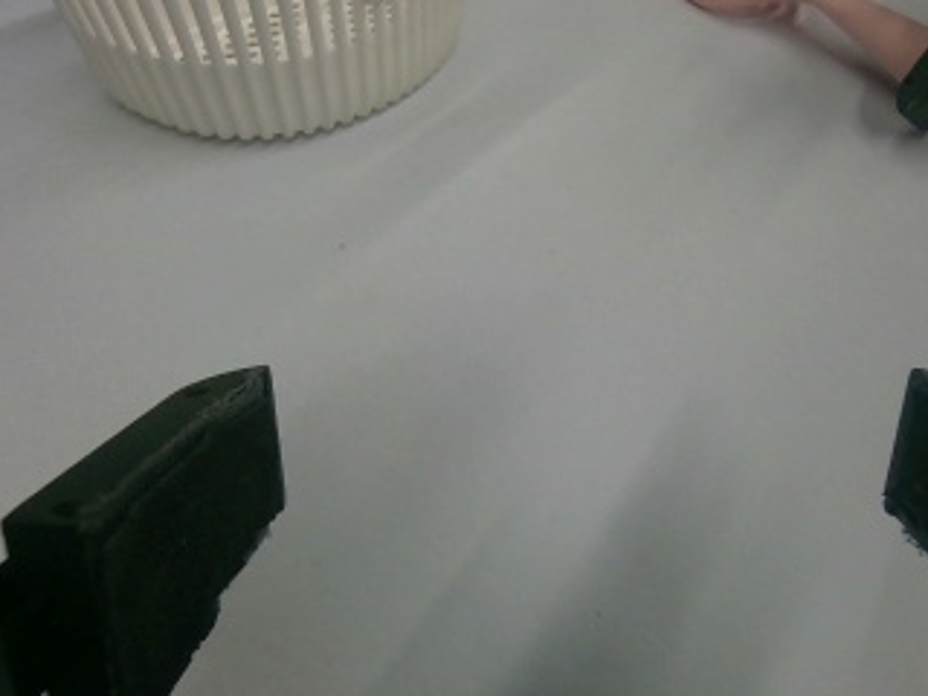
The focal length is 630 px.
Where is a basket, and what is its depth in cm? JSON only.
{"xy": [236, 68], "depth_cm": 19.8}
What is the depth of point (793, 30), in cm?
32.0
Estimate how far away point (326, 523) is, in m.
0.147
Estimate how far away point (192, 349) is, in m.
0.172
